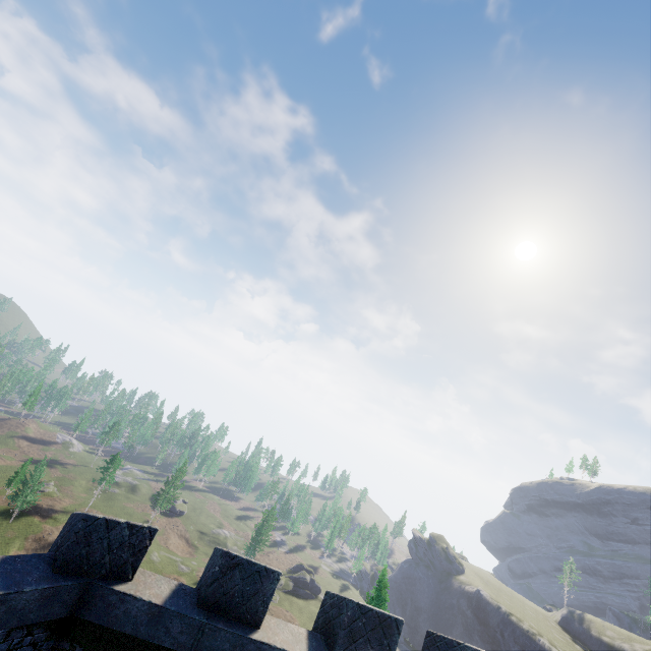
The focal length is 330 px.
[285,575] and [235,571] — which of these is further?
[285,575]

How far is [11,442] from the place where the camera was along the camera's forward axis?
78.9 meters

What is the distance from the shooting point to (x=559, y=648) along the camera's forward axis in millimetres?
64938

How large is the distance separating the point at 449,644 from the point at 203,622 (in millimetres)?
5904

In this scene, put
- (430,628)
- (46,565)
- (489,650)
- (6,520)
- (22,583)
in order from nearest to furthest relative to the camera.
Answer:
(22,583)
(46,565)
(6,520)
(489,650)
(430,628)

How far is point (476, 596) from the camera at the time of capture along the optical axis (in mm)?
76500

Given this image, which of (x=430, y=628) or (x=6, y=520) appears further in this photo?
(x=430, y=628)

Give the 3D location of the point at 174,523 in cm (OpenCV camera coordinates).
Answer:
(-3710, 4859, 7994)

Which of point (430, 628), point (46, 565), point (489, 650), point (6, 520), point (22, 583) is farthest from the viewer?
point (430, 628)

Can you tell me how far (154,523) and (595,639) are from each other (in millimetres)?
104753

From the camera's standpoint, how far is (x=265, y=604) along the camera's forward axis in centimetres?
659

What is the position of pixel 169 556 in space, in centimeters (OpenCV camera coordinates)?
(-3184, 4719, 6638)

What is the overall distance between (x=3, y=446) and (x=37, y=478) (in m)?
34.5

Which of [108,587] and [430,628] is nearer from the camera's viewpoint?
[108,587]

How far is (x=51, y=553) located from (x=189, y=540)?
9090 centimetres

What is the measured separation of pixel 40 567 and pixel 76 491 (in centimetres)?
9106

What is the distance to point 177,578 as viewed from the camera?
5916cm

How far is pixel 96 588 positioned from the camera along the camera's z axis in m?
5.75

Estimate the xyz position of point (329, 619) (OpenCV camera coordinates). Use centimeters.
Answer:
(8, 671, 742)

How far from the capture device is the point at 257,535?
75.0 meters

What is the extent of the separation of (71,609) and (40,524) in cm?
7399

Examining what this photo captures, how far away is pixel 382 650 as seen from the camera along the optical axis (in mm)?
6941

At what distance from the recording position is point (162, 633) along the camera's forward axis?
5844 millimetres
